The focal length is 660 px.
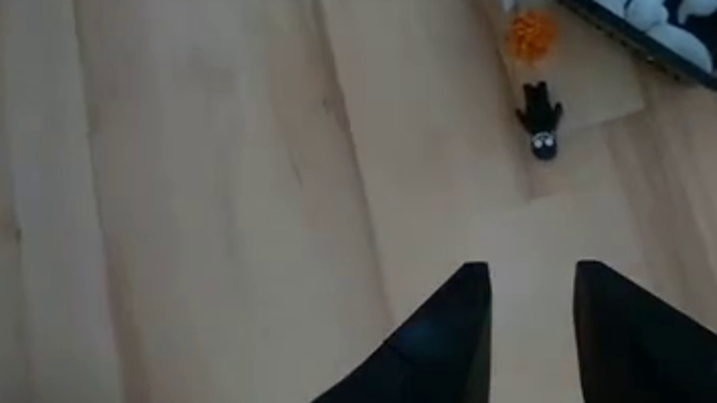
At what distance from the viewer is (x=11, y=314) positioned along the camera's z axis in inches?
14.29

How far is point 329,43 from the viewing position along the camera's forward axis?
1.087 feet

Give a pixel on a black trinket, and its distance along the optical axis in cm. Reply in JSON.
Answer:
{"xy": [539, 118], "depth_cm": 28.3}

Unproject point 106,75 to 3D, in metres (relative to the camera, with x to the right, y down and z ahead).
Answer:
(-0.130, -0.066, 0.370)

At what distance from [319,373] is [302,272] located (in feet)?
0.151

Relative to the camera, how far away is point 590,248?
0.275 metres

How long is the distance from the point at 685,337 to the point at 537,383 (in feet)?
0.700

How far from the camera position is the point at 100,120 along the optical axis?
36.6 centimetres

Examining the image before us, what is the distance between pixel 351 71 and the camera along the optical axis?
12.79 inches

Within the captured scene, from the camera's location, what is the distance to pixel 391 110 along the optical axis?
31.5cm

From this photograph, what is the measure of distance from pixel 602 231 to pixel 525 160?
46 millimetres

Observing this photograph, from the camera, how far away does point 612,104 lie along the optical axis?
281mm

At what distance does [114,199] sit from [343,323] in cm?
13.7

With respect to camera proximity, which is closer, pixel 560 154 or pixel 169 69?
pixel 560 154

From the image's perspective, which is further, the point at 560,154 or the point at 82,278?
the point at 82,278

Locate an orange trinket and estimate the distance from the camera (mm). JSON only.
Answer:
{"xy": [529, 33], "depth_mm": 293}

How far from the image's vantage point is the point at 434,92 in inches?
12.18

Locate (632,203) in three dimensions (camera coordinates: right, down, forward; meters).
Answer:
(0.119, 0.001, 0.271)

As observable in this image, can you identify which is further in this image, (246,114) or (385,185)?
(246,114)
